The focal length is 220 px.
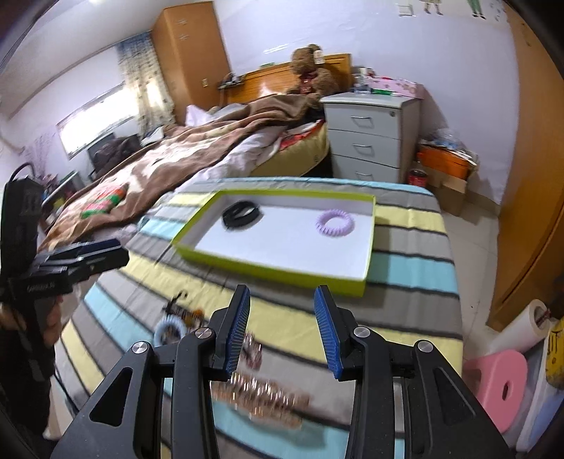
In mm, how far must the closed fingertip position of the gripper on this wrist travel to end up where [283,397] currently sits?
77

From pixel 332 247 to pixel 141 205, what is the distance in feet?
2.22

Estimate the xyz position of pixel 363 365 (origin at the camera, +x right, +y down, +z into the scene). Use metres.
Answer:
(0.028, 0.044, 0.061)

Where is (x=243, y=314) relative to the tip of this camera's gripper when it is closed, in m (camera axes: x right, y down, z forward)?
(-0.019, 0.000, -0.032)

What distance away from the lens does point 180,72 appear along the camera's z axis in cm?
154.8

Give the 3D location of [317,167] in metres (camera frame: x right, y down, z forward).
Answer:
(0.209, -0.396, 1.190)

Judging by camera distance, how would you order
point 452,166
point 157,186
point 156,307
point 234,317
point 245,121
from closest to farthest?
point 234,317 → point 156,307 → point 157,186 → point 452,166 → point 245,121

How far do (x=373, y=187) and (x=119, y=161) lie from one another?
2486 millimetres

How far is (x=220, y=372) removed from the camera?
0.204 ft

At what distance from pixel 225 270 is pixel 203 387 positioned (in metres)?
0.24

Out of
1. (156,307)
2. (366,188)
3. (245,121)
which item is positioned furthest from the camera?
(245,121)

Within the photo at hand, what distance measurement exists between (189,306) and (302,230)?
0.617 feet

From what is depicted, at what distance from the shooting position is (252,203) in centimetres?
36.8

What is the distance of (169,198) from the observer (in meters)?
0.65

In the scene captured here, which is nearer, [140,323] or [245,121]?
[140,323]

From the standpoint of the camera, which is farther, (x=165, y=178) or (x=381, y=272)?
(x=165, y=178)

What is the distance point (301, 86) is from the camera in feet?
3.43

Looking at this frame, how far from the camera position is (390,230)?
278 millimetres

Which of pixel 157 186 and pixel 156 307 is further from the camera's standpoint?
pixel 157 186

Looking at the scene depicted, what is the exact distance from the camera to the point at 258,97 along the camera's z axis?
5.556 feet

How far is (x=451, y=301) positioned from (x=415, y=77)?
1.29 m

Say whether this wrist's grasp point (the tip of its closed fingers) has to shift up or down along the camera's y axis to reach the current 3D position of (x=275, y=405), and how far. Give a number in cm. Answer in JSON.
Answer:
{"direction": "down", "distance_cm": 8.2}

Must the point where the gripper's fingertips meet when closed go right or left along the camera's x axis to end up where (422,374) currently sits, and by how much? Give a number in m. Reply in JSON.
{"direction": "right", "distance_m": 0.045}

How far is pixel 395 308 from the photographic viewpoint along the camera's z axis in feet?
0.64

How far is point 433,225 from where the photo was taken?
0.865 feet

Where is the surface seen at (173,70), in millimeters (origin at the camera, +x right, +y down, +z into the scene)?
(-1172, -1812, 1626)

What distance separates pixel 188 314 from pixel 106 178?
193.3 centimetres
